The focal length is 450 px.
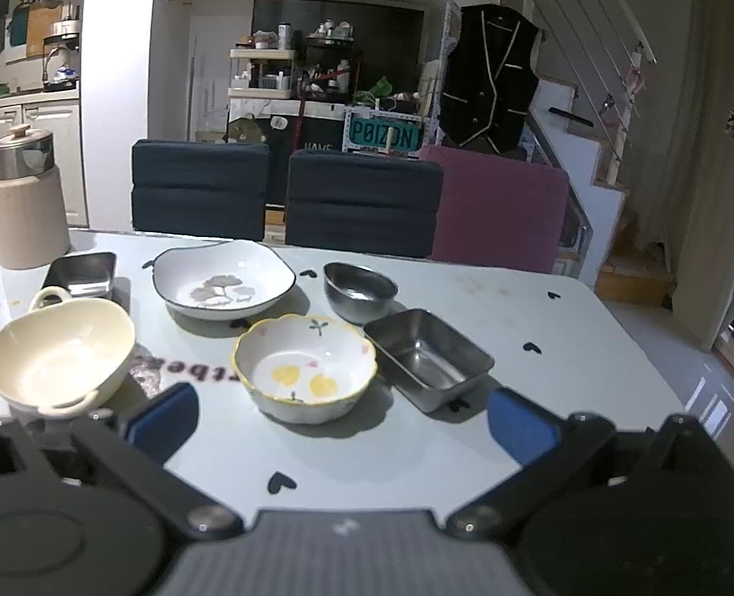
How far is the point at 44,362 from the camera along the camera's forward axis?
0.404 metres

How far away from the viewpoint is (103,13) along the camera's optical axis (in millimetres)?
1630

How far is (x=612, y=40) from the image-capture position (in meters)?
1.741

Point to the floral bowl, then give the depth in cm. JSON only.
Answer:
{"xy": [305, 368], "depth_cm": 48.3}

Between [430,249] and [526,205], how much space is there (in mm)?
1085

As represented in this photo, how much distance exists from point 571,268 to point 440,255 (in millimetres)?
943

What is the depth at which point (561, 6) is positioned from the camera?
5.475ft

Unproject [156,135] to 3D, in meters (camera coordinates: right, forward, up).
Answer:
(-1.118, 2.068, 0.867)

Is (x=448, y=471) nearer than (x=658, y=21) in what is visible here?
Yes

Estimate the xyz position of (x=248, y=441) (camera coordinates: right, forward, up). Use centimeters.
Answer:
(-10.9, 38.8, -13.3)

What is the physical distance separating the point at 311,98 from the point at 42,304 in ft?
6.356

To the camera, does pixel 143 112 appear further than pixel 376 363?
Yes

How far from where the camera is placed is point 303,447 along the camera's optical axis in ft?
1.283

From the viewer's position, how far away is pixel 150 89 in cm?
189.3

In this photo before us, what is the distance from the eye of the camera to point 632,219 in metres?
2.596

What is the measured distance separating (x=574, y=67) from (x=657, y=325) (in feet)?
5.418

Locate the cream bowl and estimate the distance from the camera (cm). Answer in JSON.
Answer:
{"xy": [59, 350], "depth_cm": 41.9}

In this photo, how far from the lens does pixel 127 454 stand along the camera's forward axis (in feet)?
0.225

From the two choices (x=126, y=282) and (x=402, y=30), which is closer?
(x=126, y=282)
